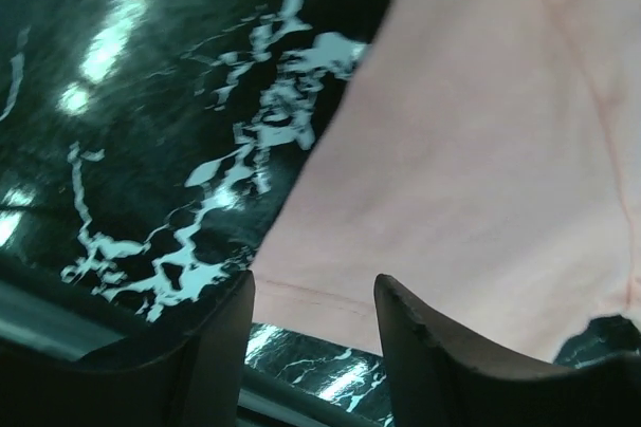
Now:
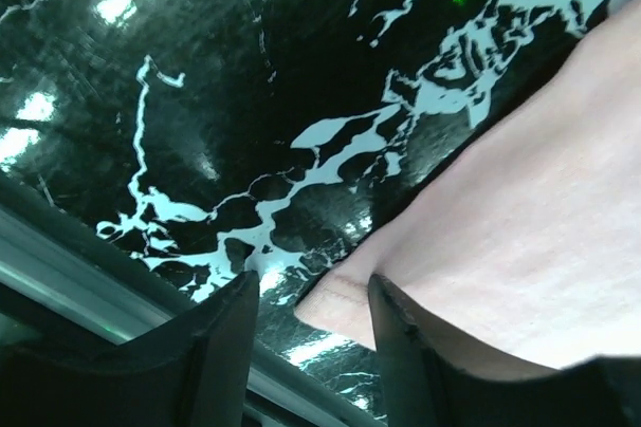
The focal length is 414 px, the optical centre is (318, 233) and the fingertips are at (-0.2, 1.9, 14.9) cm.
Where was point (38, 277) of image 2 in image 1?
[24, 325]
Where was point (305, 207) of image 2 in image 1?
[210, 228]
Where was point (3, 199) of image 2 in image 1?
out of view
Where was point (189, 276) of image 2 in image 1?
[141, 300]
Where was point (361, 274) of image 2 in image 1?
[269, 272]
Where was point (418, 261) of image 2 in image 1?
[307, 252]
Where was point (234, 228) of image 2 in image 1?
[165, 254]
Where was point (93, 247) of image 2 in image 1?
[61, 292]
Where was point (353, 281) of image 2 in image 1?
[265, 278]
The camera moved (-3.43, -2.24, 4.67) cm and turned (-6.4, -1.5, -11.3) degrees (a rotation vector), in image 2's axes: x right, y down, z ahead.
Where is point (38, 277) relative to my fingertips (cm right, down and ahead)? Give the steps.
Match in image 1: (24, 325)
Lens distortion: small
Without the rotation = (24, 325) rotated by (6.4, 1.5, 11.3) degrees = (35, 220)
Parallax in y = 220 − 277 = -57 px
Pixels from centre = 220 − 233 = -13 px
Depth = (focal length × move down − pixels from centre × move ahead) ÷ parallax = (414 × (-2.24) − (-13) × 4.67) ÷ (-57) = (-927.36 − (-60.71)) ÷ (-57) = -866.65 ÷ (-57) = 15.2 cm
Right of the camera = (x − centre x) × depth ÷ focal length = (38 − 318) × 15.2 ÷ 414 = -10.3 cm
Down from the camera = (y − centre y) × depth ÷ focal length = (277 − 233) × 15.2 ÷ 414 = 1.6 cm
From the fingertips = (right, down, depth) − fingertips = (-10.3, 1.6, 15.2) − (-0.2, 1.9, 14.9) = (-10.1, -0.3, 0.3) cm
Between the fingers? no
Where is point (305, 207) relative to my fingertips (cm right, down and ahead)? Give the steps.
Match in image 1: (210, 228)
Lens distortion: small
Without the rotation = (210, 228) rotated by (6.4, 1.5, 11.3) degrees = (228, 162)
Parallax in x = 228 − 305 = -77 px
Pixels from centre = 228 − 318 = -90 px
Depth = (focal length × move right − pixels from centre × move ahead) ÷ parallax = (414 × (-3.43) − (-90) × 4.67) ÷ (-77) = (-1420.02 − (-420.3)) ÷ (-77) = -999.72 ÷ (-77) = 13.0 cm
Right of the camera = (x − centre x) × depth ÷ focal length = (305 − 318) × 13.0 ÷ 414 = -0.4 cm
Down from the camera = (y − centre y) × depth ÷ focal length = (207 − 233) × 13.0 ÷ 414 = -0.8 cm
From the fingertips = (right, down, depth) − fingertips = (-0.4, -0.8, 13.0) − (-0.2, 1.9, 14.9) = (-0.2, -2.7, -1.9) cm
Between the fingers? no
